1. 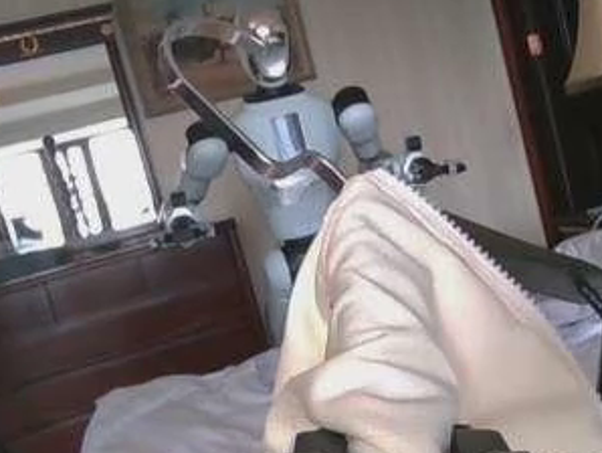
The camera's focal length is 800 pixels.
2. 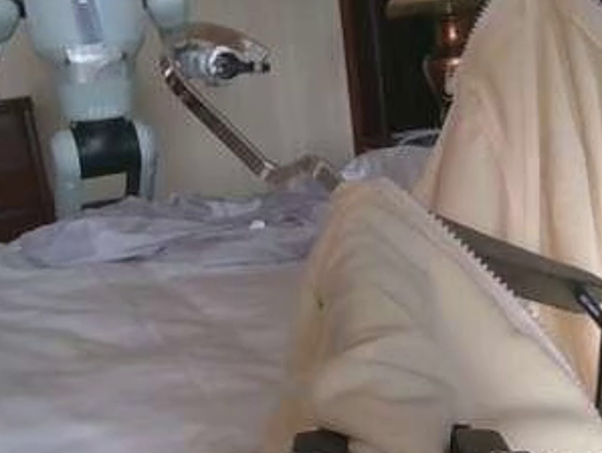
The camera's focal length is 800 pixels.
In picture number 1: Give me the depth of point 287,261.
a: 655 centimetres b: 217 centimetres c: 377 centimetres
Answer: b
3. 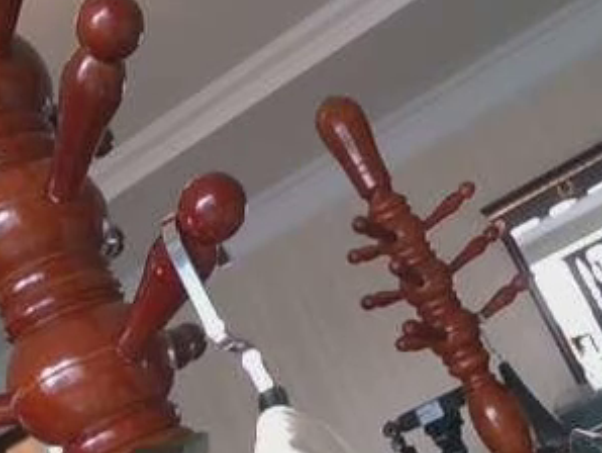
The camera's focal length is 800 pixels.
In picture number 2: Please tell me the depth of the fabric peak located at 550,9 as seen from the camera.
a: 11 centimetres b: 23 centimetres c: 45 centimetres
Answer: c
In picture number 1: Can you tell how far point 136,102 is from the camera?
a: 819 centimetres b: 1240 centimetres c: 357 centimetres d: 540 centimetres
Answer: c
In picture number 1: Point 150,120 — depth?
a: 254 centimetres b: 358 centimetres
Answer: b
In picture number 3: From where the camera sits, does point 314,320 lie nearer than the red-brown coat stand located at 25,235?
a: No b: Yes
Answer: a
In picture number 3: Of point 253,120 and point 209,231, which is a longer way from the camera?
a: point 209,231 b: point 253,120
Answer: b
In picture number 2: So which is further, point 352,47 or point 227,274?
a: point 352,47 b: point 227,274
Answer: a
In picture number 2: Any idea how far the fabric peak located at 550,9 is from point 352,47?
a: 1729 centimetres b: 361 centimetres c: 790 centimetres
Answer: b
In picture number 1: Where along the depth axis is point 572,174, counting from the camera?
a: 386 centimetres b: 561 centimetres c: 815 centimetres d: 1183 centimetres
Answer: a
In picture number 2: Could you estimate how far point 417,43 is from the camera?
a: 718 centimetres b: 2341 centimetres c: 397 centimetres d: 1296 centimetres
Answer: c
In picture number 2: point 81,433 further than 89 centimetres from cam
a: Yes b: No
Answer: b
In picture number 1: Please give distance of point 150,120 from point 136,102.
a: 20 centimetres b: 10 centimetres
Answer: b
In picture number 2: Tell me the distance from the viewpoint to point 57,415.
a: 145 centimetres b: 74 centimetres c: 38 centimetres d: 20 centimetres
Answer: b
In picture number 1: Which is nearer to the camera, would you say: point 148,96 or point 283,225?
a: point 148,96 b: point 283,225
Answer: b
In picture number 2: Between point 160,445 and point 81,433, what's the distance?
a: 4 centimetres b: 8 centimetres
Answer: b
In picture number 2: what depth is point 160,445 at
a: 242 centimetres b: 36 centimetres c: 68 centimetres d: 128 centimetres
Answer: c
